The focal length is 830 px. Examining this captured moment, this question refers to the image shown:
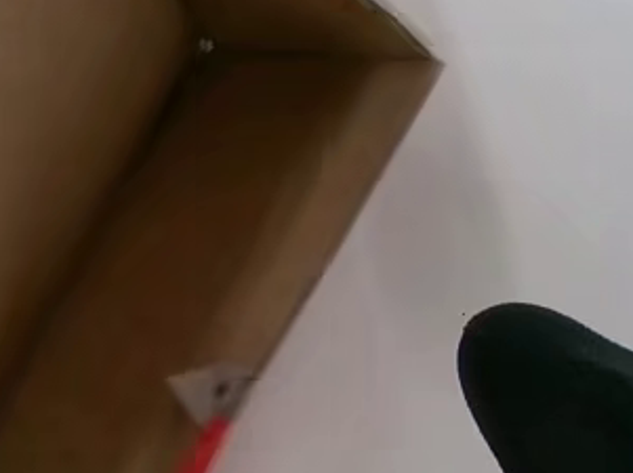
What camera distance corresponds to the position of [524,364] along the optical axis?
0.293 feet

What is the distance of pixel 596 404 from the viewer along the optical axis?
0.08 m

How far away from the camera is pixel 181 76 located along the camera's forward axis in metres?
0.16

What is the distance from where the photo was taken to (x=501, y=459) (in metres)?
0.10

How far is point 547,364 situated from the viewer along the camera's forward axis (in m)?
0.08
